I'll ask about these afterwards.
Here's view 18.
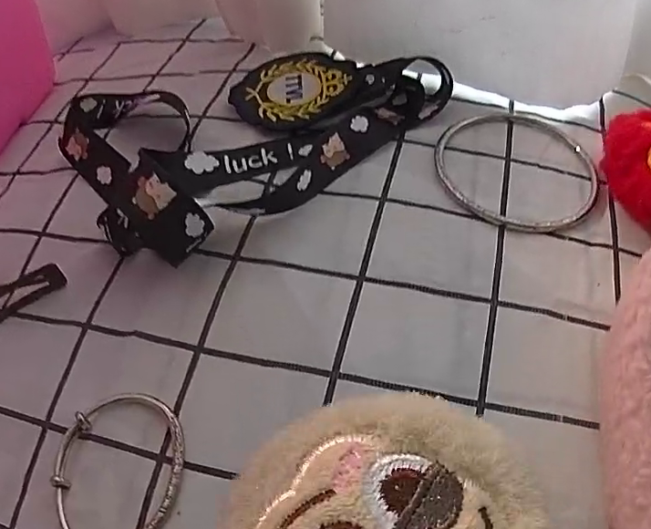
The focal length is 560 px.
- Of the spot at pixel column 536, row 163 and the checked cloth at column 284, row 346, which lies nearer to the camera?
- That's the checked cloth at column 284, row 346.
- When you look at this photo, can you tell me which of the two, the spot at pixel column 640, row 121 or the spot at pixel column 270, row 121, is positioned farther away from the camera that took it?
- That would be the spot at pixel column 270, row 121.
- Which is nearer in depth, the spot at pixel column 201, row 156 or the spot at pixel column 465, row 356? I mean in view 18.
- The spot at pixel column 465, row 356, by the look of it.
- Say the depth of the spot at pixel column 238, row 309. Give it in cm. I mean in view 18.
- It's 19.3 centimetres away.
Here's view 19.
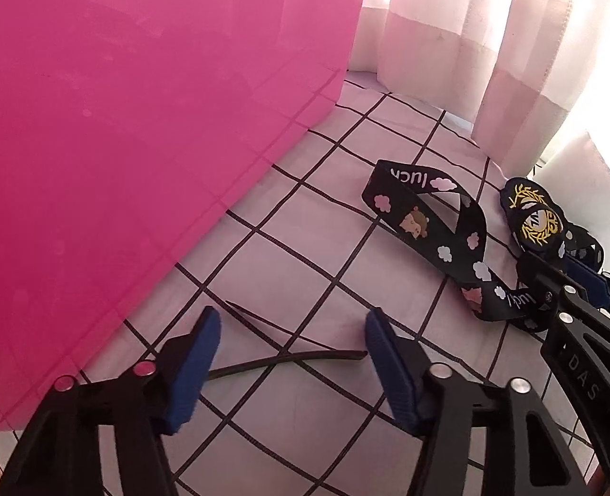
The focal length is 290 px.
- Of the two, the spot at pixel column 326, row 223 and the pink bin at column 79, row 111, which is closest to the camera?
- Pretty sure it's the pink bin at column 79, row 111.
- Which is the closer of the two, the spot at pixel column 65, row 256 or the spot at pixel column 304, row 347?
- The spot at pixel column 65, row 256 is nearer the lens.
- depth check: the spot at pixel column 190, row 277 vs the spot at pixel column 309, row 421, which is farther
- Probably the spot at pixel column 190, row 277.
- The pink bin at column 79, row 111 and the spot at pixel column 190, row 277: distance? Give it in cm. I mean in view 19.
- Estimated: 7.8 centimetres.
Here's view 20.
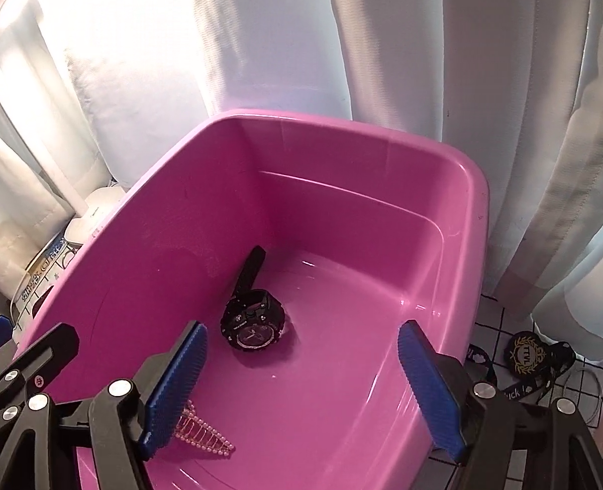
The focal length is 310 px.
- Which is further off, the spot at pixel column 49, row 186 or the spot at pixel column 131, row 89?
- The spot at pixel column 49, row 186, I'd say.
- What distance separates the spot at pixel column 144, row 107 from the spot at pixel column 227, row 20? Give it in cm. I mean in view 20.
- Just about 21.7 centimetres.
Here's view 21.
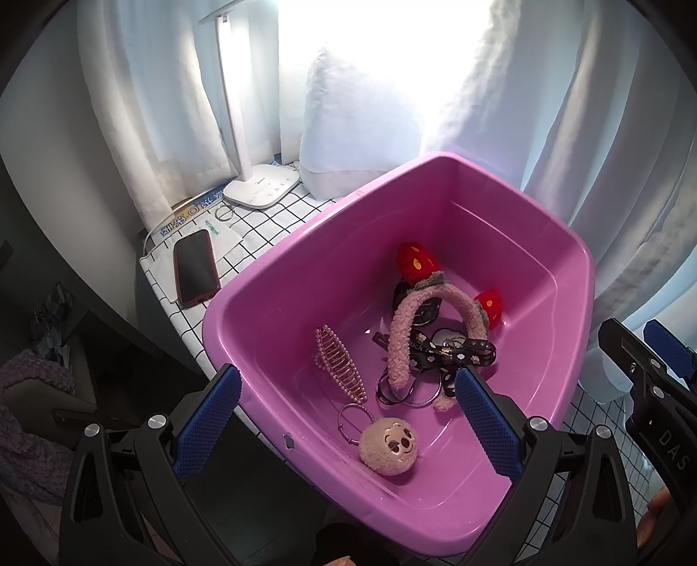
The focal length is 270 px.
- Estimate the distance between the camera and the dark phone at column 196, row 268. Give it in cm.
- I'd estimate 40.8 centimetres.
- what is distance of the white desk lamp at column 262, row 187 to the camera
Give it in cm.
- 50.8 centimetres, roughly.
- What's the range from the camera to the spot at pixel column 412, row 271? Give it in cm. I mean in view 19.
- Depth: 11.5 centimetres.
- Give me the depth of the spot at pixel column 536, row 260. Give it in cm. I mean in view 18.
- Maybe 20.0 centimetres.
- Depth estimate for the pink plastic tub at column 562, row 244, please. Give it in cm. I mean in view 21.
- Estimated at 24.8 centimetres.
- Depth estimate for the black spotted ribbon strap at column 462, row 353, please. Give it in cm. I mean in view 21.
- The black spotted ribbon strap at column 462, row 353 sits about 31.9 centimetres away.
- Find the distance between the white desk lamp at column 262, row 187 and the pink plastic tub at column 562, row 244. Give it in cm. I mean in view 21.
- Around 53.7 centimetres.
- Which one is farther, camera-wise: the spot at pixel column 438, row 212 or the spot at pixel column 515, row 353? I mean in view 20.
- I think the spot at pixel column 515, row 353.
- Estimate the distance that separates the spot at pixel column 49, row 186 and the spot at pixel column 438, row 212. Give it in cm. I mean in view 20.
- Estimated: 62.2 centimetres.
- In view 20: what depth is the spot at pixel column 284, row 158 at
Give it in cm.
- 27.8 centimetres.
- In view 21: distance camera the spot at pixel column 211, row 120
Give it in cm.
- Depth: 38.6 centimetres.
